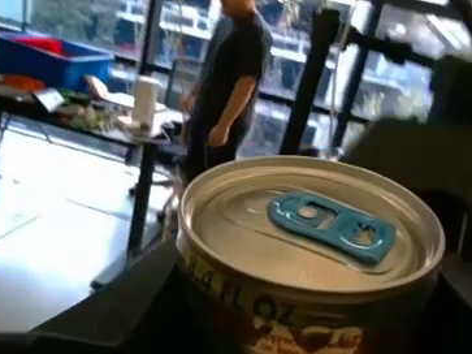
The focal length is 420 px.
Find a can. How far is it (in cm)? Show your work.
Pixel: (310, 241)
Opposite edges: (181, 281), (434, 281)
Size in the image = 434 - 181 = 253 px
Physical size: about 4.6 cm
Distance = focal length * physical size / size in the image = 420 * 4.6 / 253 = 7.6 cm
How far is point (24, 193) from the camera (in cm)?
276.0
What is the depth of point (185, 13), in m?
3.243
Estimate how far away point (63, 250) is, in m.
2.271
